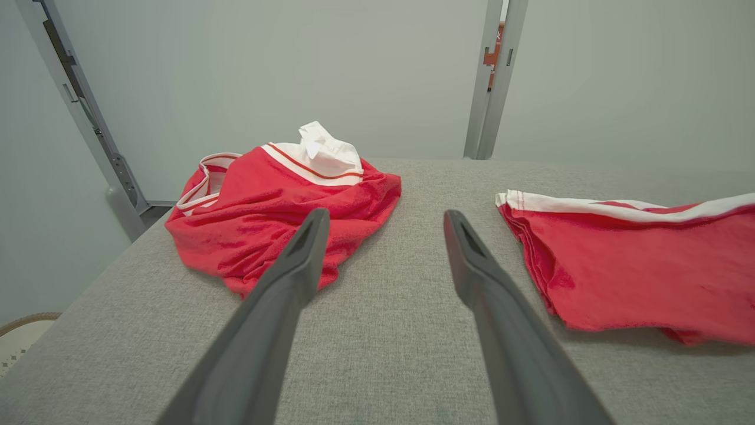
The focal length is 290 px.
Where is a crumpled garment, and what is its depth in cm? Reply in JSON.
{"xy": [277, 218], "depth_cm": 24.0}
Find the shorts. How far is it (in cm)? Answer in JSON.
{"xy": [637, 265], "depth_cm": 22.0}
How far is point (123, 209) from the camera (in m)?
0.630
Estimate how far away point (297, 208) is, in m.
0.234
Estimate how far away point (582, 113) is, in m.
0.685
